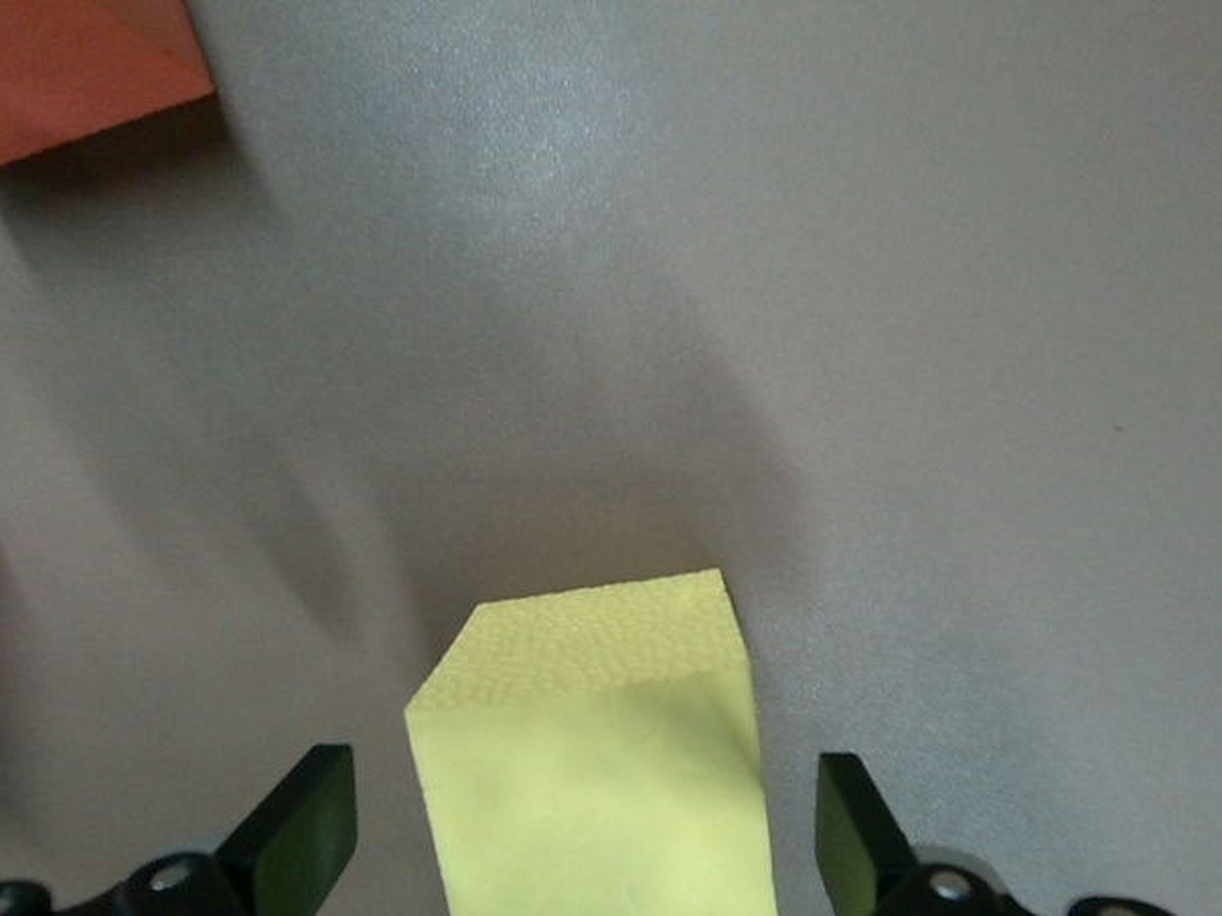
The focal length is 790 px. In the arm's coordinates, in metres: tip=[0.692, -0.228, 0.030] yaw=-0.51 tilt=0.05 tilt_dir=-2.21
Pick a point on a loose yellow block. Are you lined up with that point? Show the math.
Loose yellow block: at (590, 781)
Going straight down, the gripper lands at: (587, 792)
Gap right in the picture ~ 0.003 m
Gap up in the picture ~ 0.018 m
Picture right, in the arm's axes = (cos(yaw), sin(yaw)) = (cos(-0.51), sin(-0.51)) = (0.873, -0.488)
Picture up, in the arm's axes = (-sin(yaw), cos(yaw)) = (0.488, 0.873)
Move = gap right * picture right + gap up * picture up = 0.003 * (0.873, -0.488) + 0.018 * (0.488, 0.873) = (0.011, 0.014) m
New position = tip + move = (0.692, -0.228) + (0.011, 0.014) = (0.703, -0.214) m
Length of the move = sqrt(0.011**2 + 0.014**2) = 0.018 m
Lined up (within 0.02 m)? 0.018 < 0.02, so yes
